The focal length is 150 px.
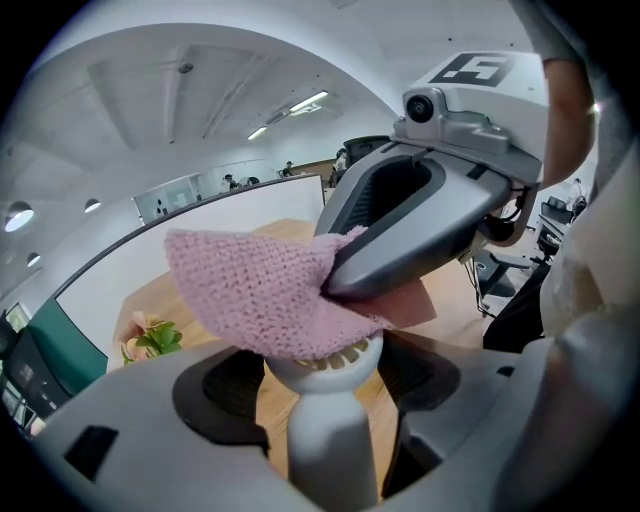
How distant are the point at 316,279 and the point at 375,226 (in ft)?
0.14

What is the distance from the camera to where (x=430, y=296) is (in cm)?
27.5

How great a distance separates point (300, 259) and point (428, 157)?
0.12 m

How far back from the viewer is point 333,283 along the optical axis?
0.07 m

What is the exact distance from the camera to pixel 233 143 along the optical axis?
172.89 inches

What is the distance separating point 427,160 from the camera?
0.273 ft

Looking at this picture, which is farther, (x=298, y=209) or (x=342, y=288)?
(x=298, y=209)

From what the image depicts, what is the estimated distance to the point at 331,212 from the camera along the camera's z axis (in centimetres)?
10.4

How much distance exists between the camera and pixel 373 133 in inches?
127.05

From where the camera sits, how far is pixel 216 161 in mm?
4326

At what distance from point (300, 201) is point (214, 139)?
6058 millimetres

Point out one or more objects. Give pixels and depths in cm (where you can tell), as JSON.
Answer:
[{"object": "small white hand fan", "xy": [326, 366], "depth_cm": 5.6}, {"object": "pink knitted cloth", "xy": [261, 295]}]

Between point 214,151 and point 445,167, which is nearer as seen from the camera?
point 445,167

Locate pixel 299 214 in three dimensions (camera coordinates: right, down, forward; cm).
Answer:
(-14.0, -33.1, 109.4)

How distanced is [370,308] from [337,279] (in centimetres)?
3.0

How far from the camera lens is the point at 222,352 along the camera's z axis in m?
0.05

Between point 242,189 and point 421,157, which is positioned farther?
point 242,189

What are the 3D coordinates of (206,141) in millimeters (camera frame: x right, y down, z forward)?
(-3973, -4187, 3812)
